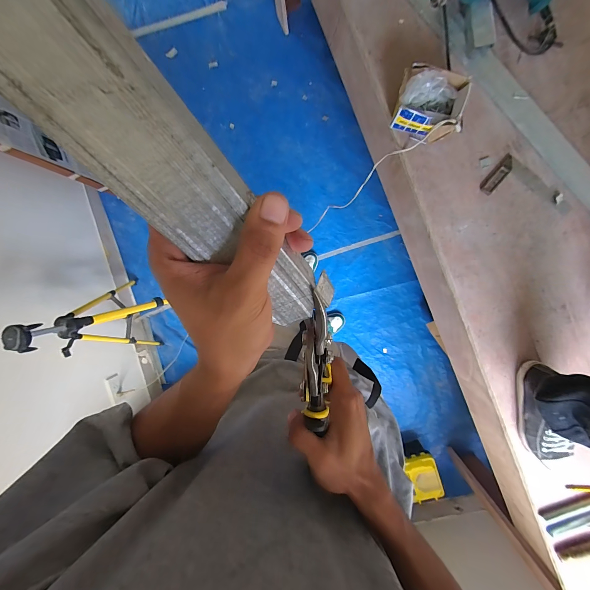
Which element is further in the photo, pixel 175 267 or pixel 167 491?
pixel 167 491

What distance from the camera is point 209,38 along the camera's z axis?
1.395m

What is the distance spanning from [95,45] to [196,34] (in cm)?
184.1

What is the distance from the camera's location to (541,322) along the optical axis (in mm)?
694

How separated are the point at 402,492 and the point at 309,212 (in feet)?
4.160

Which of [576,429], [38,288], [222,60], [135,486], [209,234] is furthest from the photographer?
[222,60]

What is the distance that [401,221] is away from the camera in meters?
0.894

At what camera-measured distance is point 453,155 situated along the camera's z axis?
68.3 cm

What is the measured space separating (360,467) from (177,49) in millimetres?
1917

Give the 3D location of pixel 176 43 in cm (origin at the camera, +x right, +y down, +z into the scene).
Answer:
(-60.0, -127.2, 138.2)

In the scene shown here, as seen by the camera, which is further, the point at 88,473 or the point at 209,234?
the point at 88,473

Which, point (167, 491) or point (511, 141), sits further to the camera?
point (511, 141)

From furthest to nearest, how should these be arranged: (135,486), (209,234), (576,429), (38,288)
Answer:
(38,288)
(576,429)
(135,486)
(209,234)

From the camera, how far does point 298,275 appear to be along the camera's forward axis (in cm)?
17.0

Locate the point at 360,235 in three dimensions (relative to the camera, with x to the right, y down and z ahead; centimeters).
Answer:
(33.8, -30.6, 140.4)

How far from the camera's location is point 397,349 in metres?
1.451

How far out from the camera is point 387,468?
39.7cm

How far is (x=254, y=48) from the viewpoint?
1396mm

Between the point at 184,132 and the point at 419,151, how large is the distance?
74.1 centimetres

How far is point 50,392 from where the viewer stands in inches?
32.53

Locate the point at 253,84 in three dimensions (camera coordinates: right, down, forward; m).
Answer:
(-0.217, -1.092, 1.419)

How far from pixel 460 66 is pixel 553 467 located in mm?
1032

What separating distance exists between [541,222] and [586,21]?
18.30 inches
